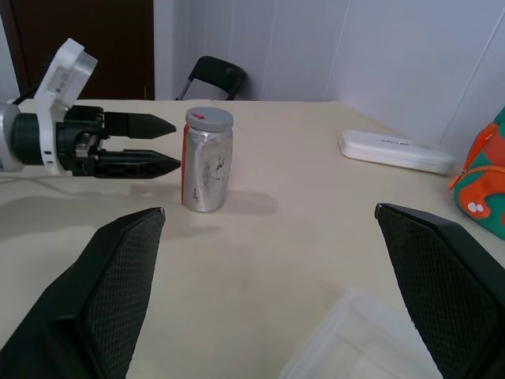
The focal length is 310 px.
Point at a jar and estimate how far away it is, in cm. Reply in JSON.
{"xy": [207, 166], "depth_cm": 31.2}
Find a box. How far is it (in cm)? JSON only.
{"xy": [355, 339], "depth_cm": 23.3}
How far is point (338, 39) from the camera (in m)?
0.858
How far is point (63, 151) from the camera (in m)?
0.261
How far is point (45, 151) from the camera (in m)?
0.256
